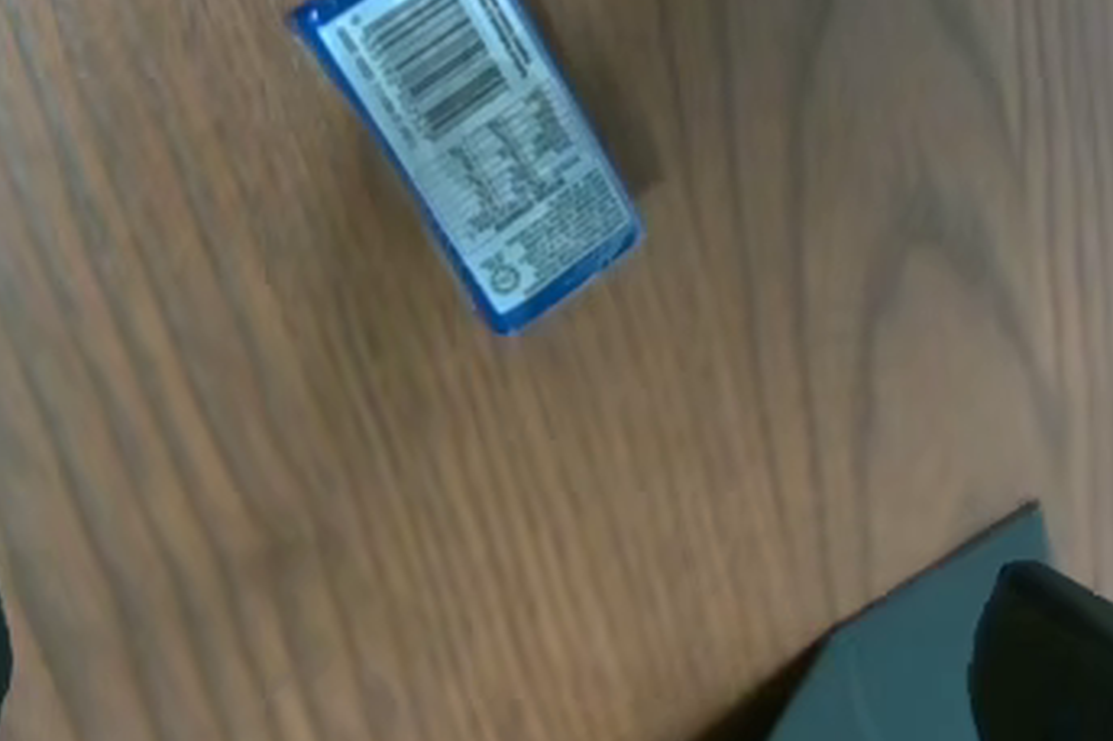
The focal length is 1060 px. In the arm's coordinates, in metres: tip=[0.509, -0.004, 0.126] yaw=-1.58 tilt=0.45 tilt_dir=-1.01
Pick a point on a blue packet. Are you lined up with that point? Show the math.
Blue packet: pixel (418, 30)
Going straight down, the gripper lands at: (227, 278)
Gap right in the picture ≈ 0.034 m
Gap up in the picture ≈ 0.051 m
Picture right, in the arm's axes = (cos(yaw), sin(yaw)) = (cos(-1.58), sin(-1.58)) = (-0.009, -1.000)
Picture up, in the arm's axes = (-sin(yaw), cos(yaw)) = (1.000, -0.009)
Move = gap right × picture right + gap up × picture up = 0.034 × (-0.009, -1.000) + 0.051 × (1.000, -0.009) = (0.051, -0.034) m
Target = tip + move = (0.509, -0.004) + (0.051, -0.034) = (0.560, -0.038) m
Length of the move = √(0.051² + (-0.034)²) = 0.061 m
Lined up (within 0.02 m)? 0.061 ≥ 0.02, so no
